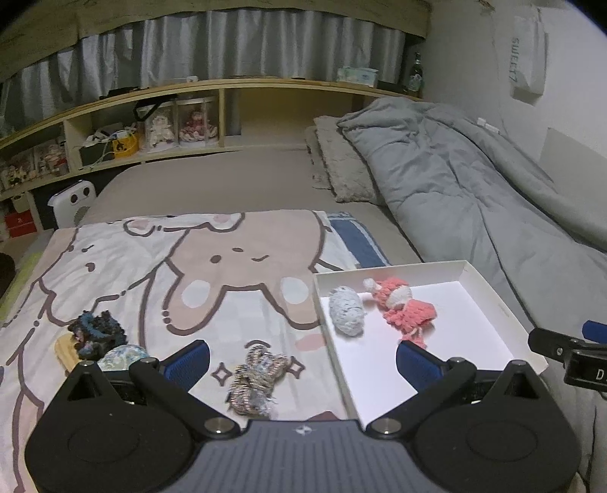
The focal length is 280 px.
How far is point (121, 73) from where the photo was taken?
91.2 centimetres

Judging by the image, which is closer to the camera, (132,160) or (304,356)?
(304,356)

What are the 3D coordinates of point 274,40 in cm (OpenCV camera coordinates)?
(-13.5, -112.1, 98.4)

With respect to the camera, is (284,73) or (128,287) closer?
(128,287)

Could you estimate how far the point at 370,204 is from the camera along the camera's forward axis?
0.82 metres

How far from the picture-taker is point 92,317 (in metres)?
0.32

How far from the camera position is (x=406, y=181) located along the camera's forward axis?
66.6 centimetres

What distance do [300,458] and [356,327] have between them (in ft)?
1.15

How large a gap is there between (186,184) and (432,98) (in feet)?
4.15

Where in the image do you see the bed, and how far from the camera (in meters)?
(235, 182), 0.837 meters

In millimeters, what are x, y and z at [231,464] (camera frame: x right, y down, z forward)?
(-15, 38, 47)

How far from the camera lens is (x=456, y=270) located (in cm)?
49.7

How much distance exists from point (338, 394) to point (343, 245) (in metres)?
0.32

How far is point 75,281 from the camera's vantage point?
42.4cm

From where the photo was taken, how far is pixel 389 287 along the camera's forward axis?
0.42 m

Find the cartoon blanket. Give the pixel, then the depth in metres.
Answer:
(228, 266), 0.511 metres

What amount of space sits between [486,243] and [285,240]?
1.376ft

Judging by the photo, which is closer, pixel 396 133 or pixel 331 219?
pixel 331 219

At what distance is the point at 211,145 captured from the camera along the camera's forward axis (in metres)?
1.03
